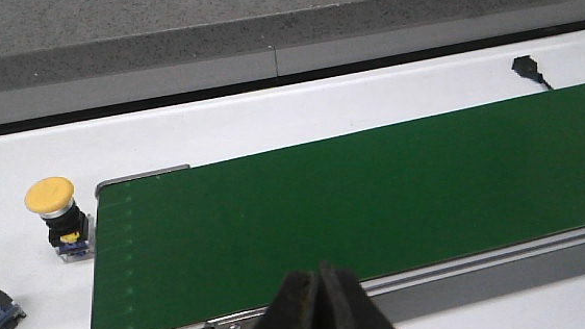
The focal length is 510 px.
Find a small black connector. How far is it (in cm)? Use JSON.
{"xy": [526, 67], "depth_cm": 60.8}
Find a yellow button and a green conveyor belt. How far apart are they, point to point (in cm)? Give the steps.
Yellow button: at (49, 195), depth: about 42.3 cm
Green conveyor belt: at (200, 244), depth: about 38.5 cm
Offset across the image: about 13.6 cm
Depth offset = 42.3 - 38.5 = 3.8 cm
Total distance = sqrt(offset across the image^2 + depth offset^2) = sqrt(13.6^2 + 3.8^2) = 14.1 cm
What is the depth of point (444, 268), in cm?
36.4
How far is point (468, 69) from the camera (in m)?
0.63
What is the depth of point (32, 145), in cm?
57.5
